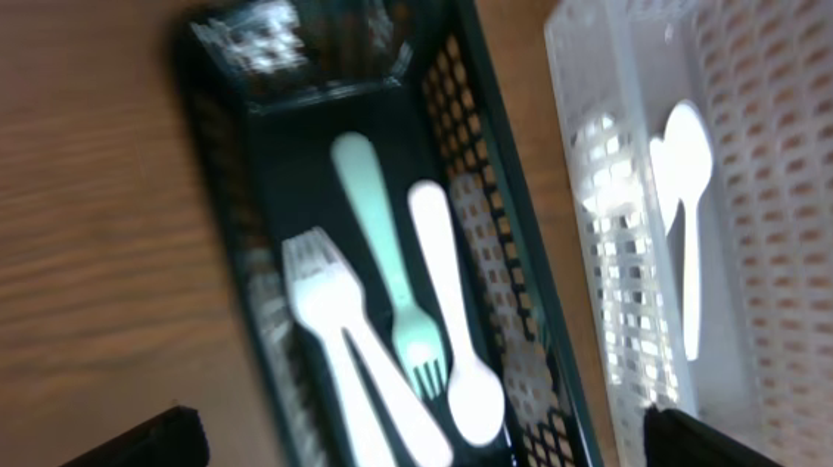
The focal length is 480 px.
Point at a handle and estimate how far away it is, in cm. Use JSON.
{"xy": [354, 161], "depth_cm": 27.2}
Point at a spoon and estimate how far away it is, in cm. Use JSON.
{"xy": [476, 392], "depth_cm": 28.2}
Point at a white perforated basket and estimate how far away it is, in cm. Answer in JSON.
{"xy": [758, 58], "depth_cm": 29.3}
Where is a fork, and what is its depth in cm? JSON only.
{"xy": [316, 301], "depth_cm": 26.5}
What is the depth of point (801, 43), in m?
0.27
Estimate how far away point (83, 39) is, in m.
0.25
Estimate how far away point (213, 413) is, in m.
0.26
